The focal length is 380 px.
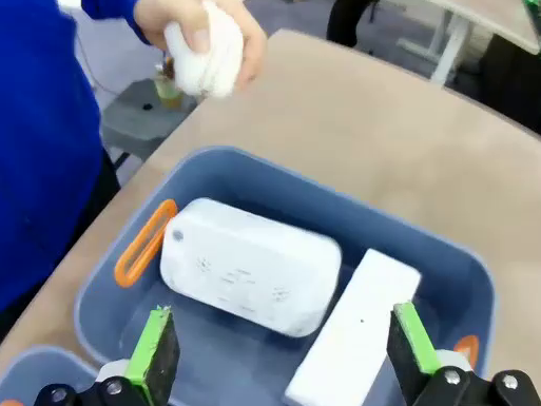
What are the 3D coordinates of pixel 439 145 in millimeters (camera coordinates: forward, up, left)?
(529, 90, -252)

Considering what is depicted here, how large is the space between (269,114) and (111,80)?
1.491m

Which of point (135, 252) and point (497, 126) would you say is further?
point (497, 126)

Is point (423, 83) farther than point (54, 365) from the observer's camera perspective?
Yes

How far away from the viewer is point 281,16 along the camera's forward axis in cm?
226.1

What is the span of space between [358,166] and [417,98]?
0.225 meters

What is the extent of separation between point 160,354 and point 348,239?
10.24 inches

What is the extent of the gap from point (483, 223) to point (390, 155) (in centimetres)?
15.6

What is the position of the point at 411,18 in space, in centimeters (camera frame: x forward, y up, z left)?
(250.4, 140.8, -103.7)

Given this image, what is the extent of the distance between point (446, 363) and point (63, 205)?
445mm

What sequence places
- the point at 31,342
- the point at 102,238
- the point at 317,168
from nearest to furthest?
the point at 31,342 → the point at 102,238 → the point at 317,168

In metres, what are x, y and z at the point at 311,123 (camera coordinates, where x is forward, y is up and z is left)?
(0.514, 0.109, -0.056)

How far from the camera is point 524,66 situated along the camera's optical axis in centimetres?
142.1

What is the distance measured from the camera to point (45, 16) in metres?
0.302

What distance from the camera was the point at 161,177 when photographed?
0.430 metres

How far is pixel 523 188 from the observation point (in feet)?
1.633

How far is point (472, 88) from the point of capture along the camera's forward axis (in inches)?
74.20

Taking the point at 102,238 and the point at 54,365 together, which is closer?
the point at 54,365

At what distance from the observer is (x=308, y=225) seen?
1.199ft

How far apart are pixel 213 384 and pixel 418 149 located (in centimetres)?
41.1

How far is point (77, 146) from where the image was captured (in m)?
0.414

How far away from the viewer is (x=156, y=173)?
43.4 centimetres

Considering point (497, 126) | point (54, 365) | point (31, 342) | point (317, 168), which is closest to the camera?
point (54, 365)
